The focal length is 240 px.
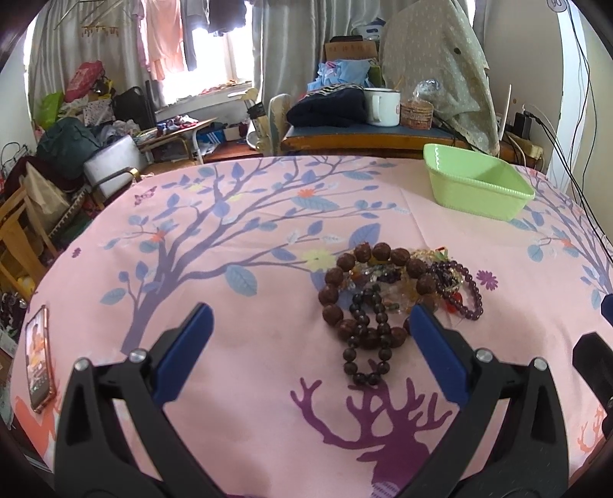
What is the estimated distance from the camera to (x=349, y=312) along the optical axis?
181mm

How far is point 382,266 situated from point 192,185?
0.377 meters

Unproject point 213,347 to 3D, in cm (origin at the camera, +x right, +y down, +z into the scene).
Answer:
(-7.7, 8.3, 16.2)

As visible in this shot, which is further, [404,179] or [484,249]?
[404,179]

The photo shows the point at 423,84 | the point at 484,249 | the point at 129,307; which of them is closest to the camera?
the point at 129,307

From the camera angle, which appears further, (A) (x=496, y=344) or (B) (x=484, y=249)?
(B) (x=484, y=249)

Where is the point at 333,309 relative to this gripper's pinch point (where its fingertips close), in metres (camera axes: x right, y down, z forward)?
(0.017, 0.015, 0.038)

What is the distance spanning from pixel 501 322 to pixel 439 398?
0.304 feet

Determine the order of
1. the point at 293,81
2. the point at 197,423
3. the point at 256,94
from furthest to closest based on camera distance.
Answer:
the point at 293,81 → the point at 256,94 → the point at 197,423

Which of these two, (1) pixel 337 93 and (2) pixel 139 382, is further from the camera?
(1) pixel 337 93

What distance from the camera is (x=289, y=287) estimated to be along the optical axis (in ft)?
0.670

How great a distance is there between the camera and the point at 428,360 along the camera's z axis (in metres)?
0.083

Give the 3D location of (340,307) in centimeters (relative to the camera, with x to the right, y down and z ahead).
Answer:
(2.5, 5.3, 18.5)

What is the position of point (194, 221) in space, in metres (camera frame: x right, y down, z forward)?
(-0.163, -0.029, 0.302)

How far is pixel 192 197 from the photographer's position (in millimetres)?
365

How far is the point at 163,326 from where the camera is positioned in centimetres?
17.5

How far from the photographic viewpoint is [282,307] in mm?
189

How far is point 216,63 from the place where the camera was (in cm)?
139.5

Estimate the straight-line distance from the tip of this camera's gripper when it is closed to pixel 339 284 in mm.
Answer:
65

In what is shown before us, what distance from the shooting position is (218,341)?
0.546ft

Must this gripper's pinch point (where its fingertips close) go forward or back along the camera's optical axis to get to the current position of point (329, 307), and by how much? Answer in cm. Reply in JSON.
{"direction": "forward", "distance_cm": 4.0}

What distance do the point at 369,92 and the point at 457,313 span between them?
46.6 cm

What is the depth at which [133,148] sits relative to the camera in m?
1.239

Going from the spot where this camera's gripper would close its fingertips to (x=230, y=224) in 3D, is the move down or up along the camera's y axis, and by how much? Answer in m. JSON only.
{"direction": "up", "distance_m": 0.057}

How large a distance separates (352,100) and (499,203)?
35.9cm

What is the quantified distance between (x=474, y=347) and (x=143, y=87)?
237.5 centimetres

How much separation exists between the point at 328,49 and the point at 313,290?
1.491m
